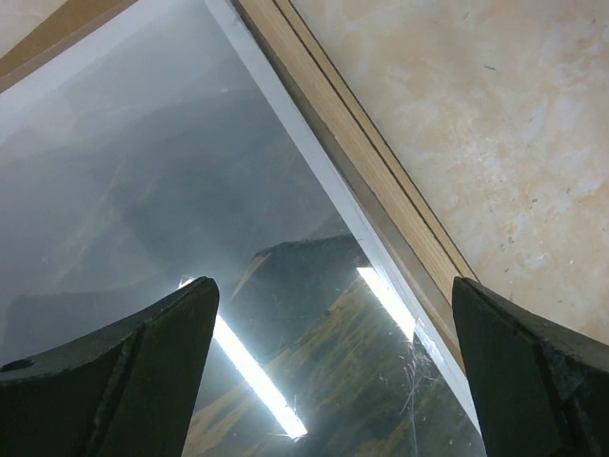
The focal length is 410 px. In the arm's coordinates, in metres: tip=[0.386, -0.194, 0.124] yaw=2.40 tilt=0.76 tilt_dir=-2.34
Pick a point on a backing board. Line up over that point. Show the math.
Backing board: pixel (28, 57)
Where the gripper would land: (328, 242)
Error right in the image ≈ -0.167 m
Error up in the image ≈ 0.104 m
Image right, in the arm's axes = (cos(yaw), sin(yaw)) = (cos(2.40), sin(2.40)) = (-0.737, 0.675)
Image up, in the arm's axes = (-sin(yaw), cos(yaw)) = (-0.675, -0.737)
Move = error right × image right + error up × image up = -0.167 × (-0.737, 0.675) + 0.104 × (-0.675, -0.737) = (0.053, -0.189) m
Goal = tip + move = (0.386, -0.194) + (0.053, -0.189) = (0.439, -0.383) m
Distance to move = √(0.053² + (-0.189)²) = 0.196 m
Lined up to begin with (within 0.02 m)? 0.196 ≥ 0.02, so no
